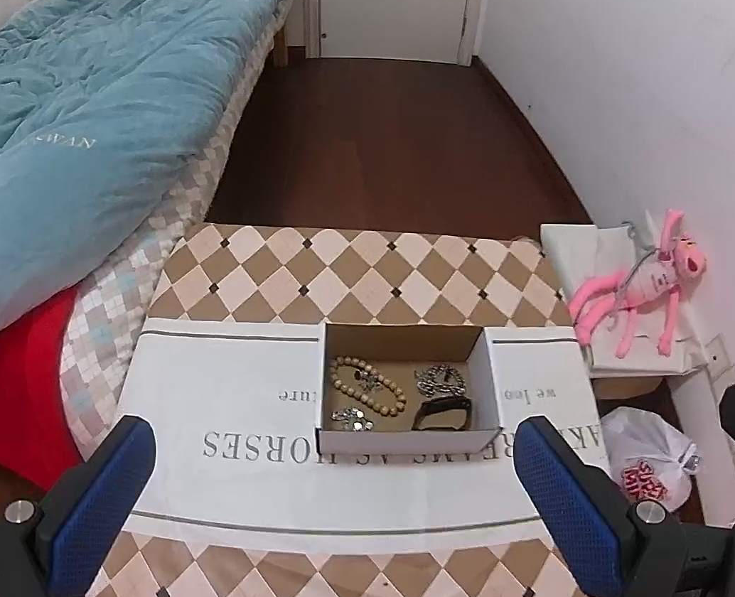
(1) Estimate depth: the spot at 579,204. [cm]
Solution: 135.9 cm.
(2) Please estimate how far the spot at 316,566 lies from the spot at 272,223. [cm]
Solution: 108.0 cm.
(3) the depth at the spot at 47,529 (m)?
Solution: 0.056 m.
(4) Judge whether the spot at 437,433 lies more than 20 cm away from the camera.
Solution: Yes.
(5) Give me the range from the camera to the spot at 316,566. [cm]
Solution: 35.8 cm.
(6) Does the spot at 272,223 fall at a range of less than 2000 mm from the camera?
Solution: Yes.
